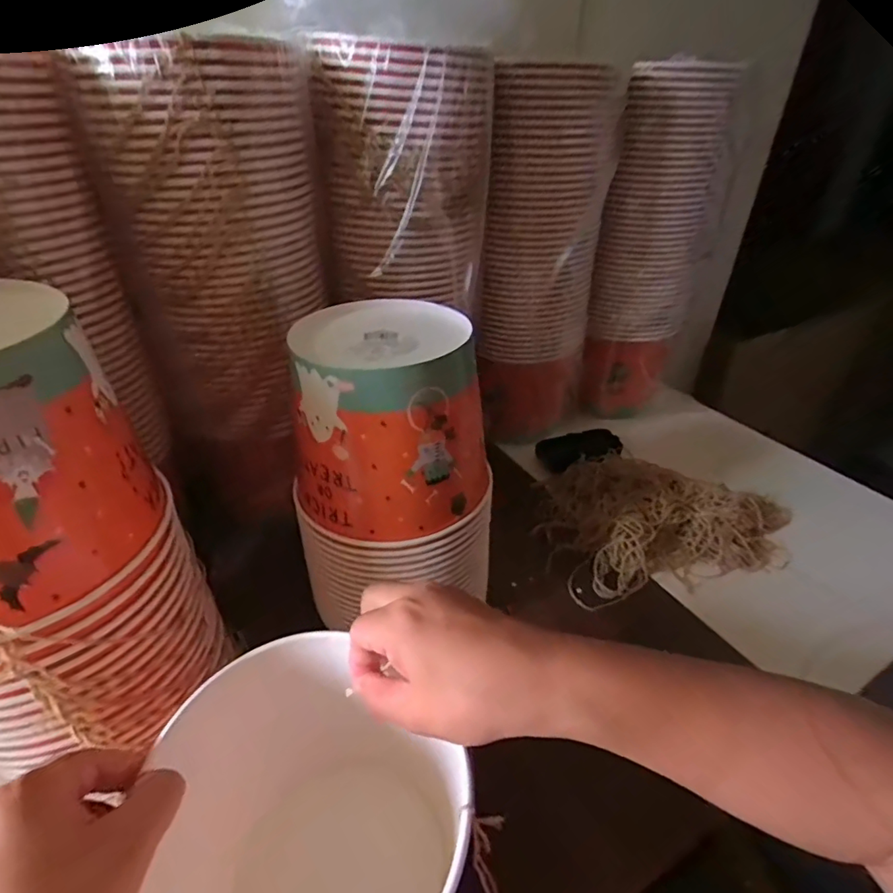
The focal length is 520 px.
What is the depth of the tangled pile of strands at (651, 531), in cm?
57.2
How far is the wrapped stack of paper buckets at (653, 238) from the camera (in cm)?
62.5
